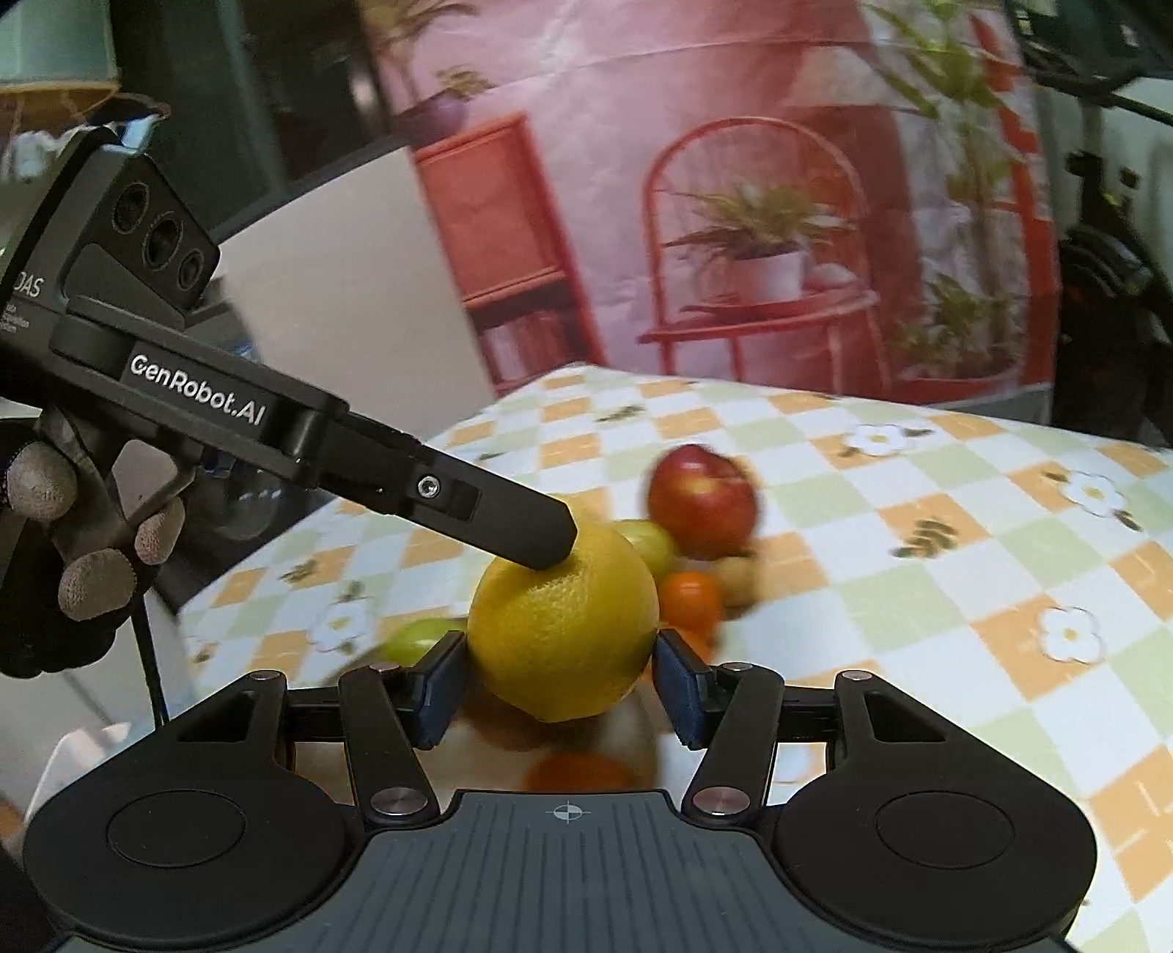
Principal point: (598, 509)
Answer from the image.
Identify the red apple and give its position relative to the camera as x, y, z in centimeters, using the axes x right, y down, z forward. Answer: [7.3, -0.7, 28.0]
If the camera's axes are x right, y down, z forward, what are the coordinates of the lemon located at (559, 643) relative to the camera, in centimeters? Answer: [0.0, 3.0, 12.5]
